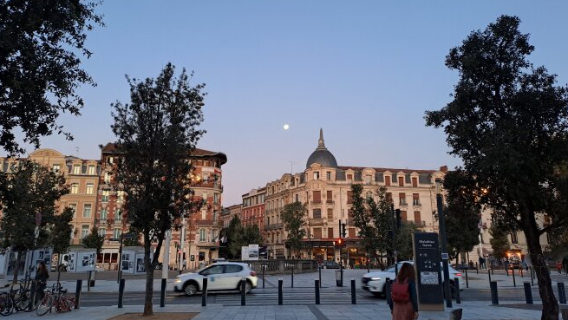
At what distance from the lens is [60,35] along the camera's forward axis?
9.18m

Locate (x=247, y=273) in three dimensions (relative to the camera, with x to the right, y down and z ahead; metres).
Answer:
(-1.92, 5.98, 21.18)

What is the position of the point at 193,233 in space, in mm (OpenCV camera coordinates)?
(-14266, 11664, 63641)

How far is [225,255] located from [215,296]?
2349 inches

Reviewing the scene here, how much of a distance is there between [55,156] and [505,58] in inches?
2700

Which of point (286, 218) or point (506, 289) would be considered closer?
point (506, 289)

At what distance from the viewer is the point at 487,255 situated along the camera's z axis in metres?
67.4

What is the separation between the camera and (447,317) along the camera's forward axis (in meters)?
12.5

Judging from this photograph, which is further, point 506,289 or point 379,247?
point 379,247

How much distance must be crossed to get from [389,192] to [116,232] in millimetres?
47440

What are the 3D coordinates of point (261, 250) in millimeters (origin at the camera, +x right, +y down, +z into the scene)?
(-2130, 8516, 38005)

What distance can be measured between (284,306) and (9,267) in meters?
26.8

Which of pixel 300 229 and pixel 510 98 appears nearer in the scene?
pixel 510 98

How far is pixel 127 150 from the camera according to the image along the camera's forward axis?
13614 millimetres

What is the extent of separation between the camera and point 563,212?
8.46m

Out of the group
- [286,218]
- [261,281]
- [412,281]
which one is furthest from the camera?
[286,218]

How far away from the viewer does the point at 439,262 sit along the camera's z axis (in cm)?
1510

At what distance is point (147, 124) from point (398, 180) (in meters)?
67.6

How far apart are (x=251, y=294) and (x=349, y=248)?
170 ft

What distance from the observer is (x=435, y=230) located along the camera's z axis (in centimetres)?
7408

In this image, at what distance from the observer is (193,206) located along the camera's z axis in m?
14.3

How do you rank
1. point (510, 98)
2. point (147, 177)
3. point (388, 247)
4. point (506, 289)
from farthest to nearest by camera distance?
point (388, 247) → point (506, 289) → point (147, 177) → point (510, 98)

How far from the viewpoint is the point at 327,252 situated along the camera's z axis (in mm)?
70954
